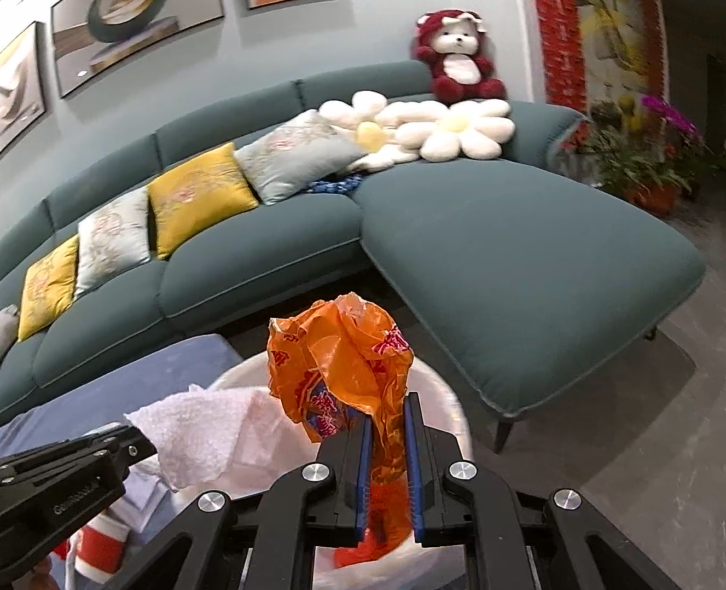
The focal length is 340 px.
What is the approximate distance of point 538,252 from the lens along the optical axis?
0.626m

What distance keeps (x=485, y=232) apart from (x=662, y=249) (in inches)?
17.80

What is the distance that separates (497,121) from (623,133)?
120.4 centimetres

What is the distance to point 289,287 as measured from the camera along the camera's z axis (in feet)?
3.454

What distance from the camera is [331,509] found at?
65 millimetres

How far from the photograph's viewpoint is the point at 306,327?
12.5cm

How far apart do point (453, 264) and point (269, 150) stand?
917mm

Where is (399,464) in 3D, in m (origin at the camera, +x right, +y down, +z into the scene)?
(0.012, 0.061, 0.110)

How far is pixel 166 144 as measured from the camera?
128.4 centimetres

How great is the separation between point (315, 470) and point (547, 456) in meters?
0.799

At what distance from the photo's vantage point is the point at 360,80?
4.661 feet

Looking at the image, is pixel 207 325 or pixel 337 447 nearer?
pixel 337 447

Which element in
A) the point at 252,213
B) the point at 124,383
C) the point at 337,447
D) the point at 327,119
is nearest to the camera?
the point at 337,447

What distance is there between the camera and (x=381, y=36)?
56.83 inches

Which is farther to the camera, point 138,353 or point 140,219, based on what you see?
point 140,219

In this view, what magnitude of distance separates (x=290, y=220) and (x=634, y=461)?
1194mm

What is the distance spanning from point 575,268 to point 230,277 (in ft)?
2.974

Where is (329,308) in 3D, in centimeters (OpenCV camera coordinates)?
(-1.2, 0.5, 12.4)

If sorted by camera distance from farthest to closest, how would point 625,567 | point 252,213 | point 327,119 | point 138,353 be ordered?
point 327,119
point 252,213
point 138,353
point 625,567

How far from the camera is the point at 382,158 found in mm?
1300

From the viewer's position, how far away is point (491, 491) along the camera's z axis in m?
0.064

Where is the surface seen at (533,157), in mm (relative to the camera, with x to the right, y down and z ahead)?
(650, -552, 1132)

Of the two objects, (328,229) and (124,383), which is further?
(328,229)
